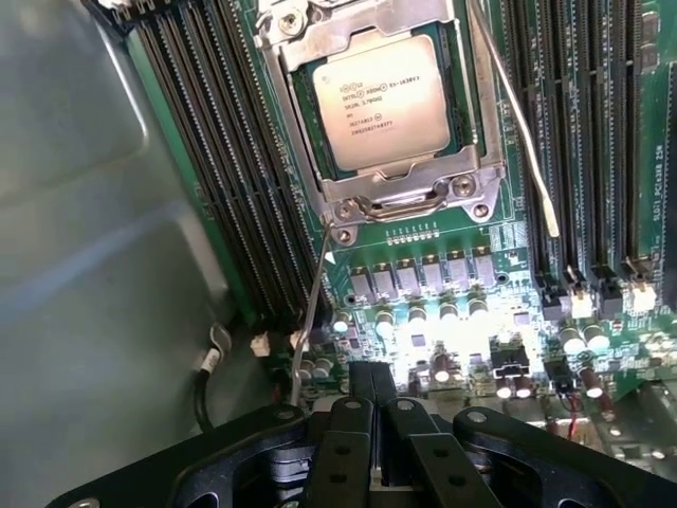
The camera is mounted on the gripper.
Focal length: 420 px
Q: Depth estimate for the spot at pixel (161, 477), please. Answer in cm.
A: Roughly 7.8 centimeters.
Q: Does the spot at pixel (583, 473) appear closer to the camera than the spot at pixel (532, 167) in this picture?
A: Yes.
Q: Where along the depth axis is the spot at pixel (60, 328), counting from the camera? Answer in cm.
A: Roughly 12.1 centimeters.
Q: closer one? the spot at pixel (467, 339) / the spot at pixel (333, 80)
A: The spot at pixel (333, 80).
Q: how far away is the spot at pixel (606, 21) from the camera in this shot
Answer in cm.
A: Roughly 12.8 centimeters.
